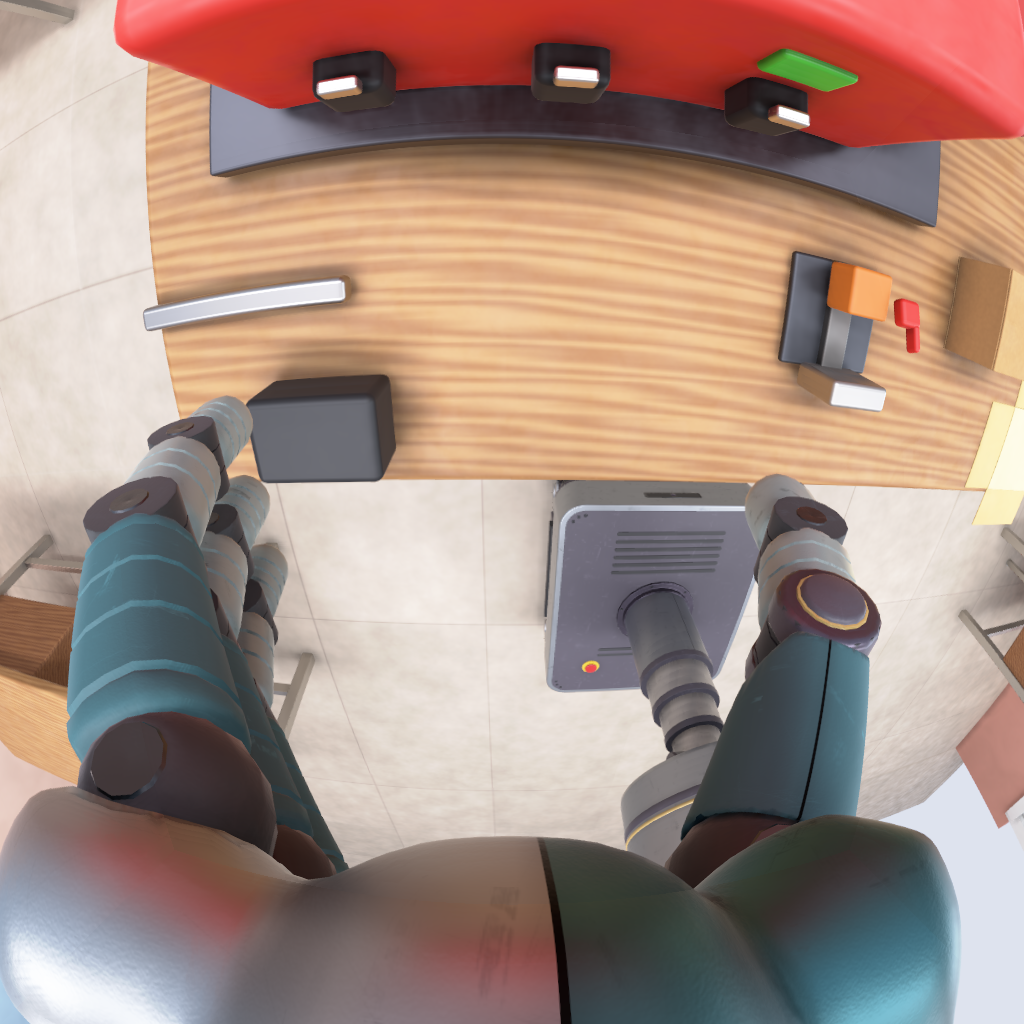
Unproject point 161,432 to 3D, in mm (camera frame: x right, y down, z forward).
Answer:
(-121, -28, 142)

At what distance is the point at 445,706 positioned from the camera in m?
1.86

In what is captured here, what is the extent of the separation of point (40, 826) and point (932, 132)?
450 millimetres

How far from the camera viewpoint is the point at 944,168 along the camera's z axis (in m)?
0.29

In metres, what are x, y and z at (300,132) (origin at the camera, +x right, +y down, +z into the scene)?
(-0.168, -0.301, 0.291)

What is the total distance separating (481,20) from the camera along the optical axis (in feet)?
0.53

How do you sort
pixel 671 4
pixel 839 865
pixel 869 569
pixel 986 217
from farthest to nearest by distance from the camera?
pixel 869 569, pixel 986 217, pixel 671 4, pixel 839 865

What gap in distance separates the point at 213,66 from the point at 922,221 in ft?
1.92

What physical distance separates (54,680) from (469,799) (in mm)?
2002

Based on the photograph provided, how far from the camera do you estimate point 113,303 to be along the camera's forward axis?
1.02 m

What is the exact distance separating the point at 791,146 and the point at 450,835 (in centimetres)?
326.9

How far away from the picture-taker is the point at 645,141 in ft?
0.99

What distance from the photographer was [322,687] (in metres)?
1.81

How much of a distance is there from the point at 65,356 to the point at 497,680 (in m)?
1.89

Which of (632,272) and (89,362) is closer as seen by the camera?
(632,272)

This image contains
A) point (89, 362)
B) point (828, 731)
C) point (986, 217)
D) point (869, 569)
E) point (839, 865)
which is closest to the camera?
point (839, 865)

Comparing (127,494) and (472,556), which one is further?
(472,556)

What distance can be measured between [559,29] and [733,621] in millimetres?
1352

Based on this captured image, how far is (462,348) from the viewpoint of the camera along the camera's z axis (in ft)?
1.39

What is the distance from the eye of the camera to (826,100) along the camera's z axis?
194 millimetres

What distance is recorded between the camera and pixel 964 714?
230.7cm

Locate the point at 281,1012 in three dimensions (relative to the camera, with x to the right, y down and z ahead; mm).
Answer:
(-18, 39, 21)
